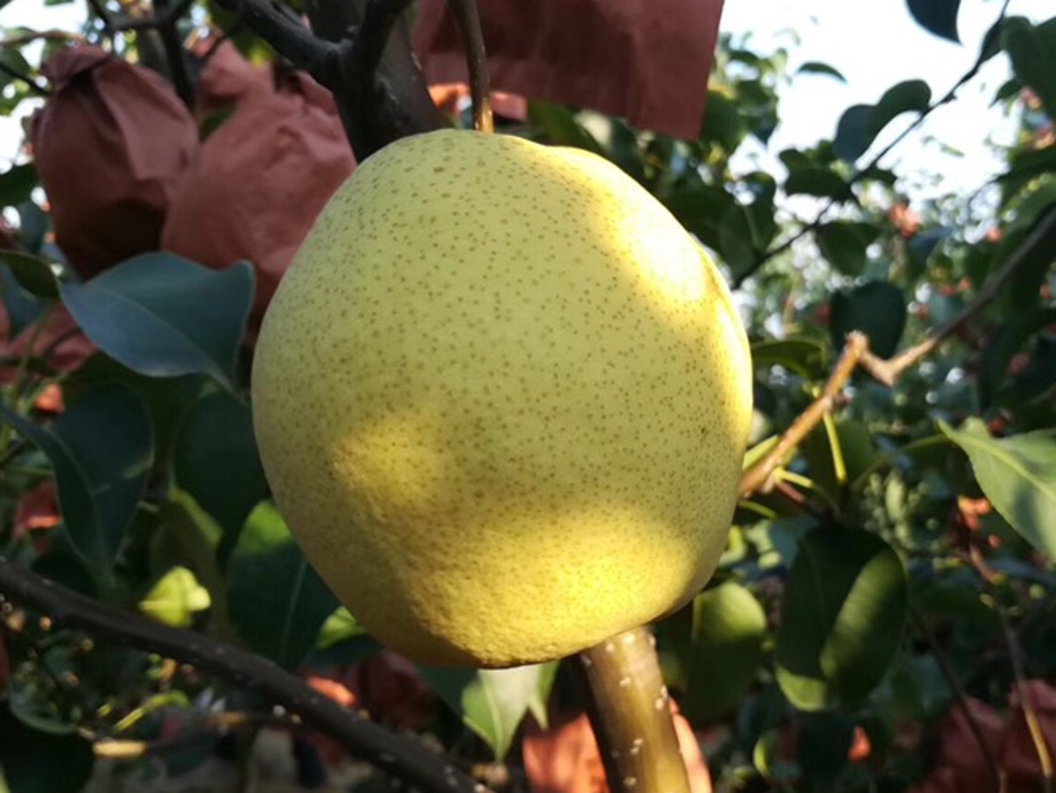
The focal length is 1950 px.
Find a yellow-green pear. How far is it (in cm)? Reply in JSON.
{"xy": [501, 402], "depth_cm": 41.0}
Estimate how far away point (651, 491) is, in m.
0.426
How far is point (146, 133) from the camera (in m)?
0.623
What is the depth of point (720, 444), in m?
0.441
